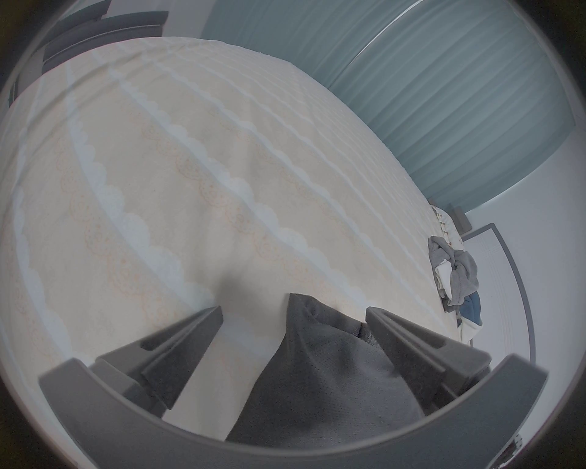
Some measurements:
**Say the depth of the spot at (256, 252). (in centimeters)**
10.5 centimeters

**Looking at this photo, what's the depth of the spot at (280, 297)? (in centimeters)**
10.1 centimeters

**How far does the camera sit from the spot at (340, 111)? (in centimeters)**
52.6 centimeters

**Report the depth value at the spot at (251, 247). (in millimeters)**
105 millimeters

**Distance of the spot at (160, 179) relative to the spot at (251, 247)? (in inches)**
3.2 inches

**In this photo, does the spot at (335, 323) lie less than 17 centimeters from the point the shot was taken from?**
Yes

